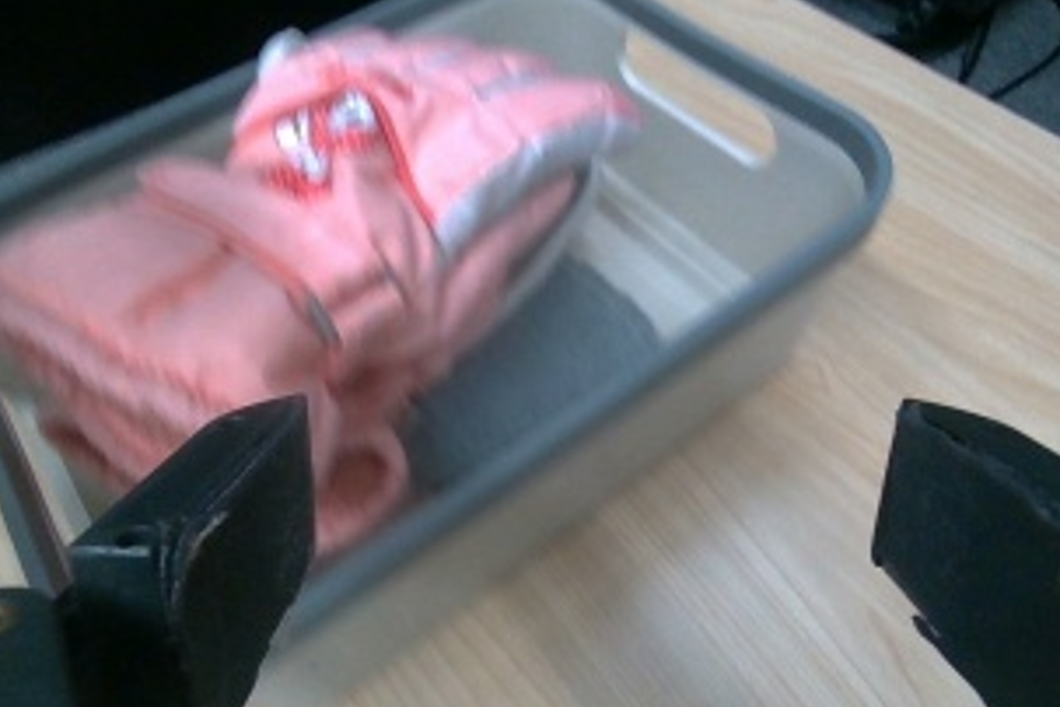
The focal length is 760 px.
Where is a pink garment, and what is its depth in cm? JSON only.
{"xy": [295, 271], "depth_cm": 17.0}
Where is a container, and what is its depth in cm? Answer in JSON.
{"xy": [739, 197], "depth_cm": 29.7}
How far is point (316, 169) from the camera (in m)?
0.21
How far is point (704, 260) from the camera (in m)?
0.32
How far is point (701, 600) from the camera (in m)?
0.25
